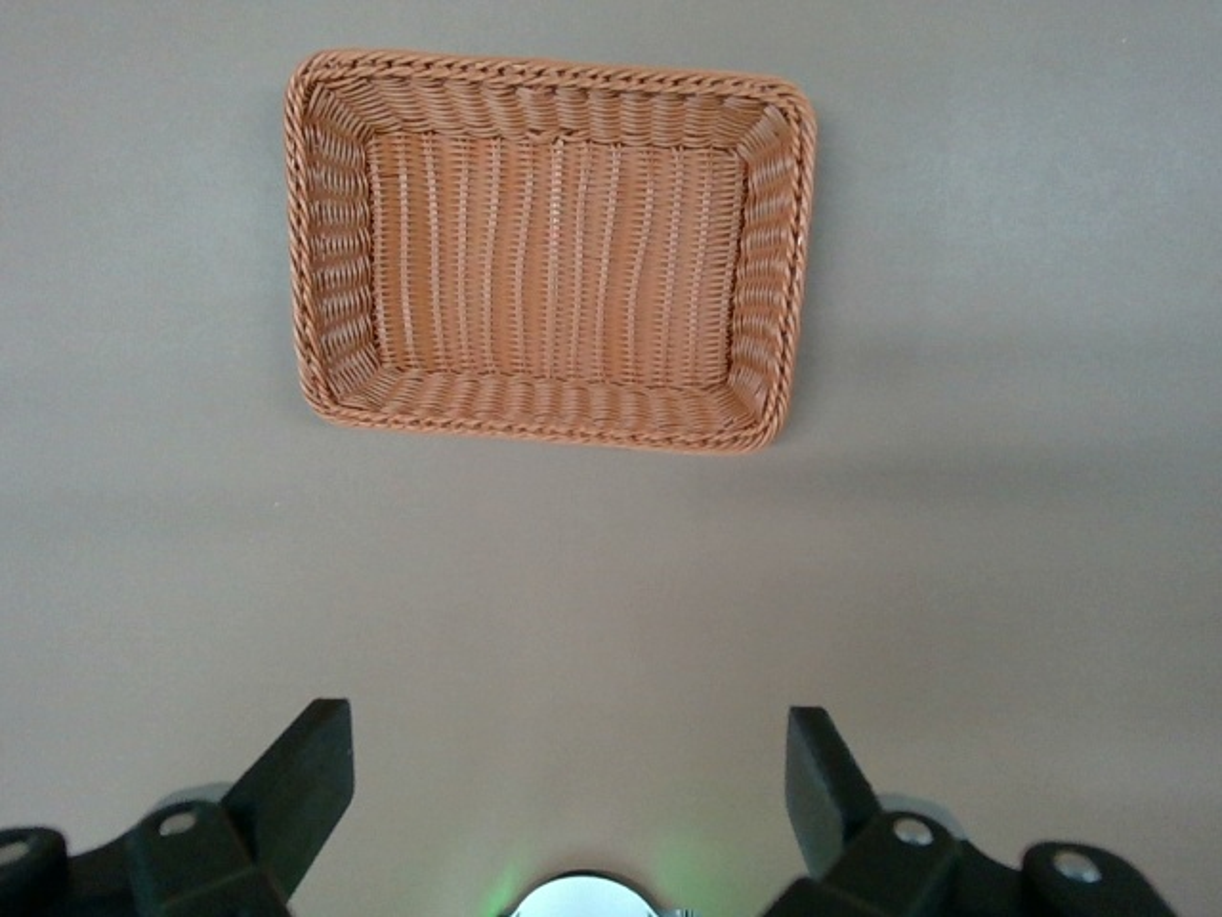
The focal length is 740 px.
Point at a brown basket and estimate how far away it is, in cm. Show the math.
Location: (545, 249)
Edges: (291, 233), (803, 268)
Size in the image = sqrt((803 - 291)^2 + (268 - 233)^2) = 513 px
Real size: about 34.5 cm
Distance from the camera = focal length * real size / size in the image = 740 * 34.5 / 513 = 49.8 cm
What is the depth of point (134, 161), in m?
0.545
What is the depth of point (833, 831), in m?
0.117
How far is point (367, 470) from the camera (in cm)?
59.9
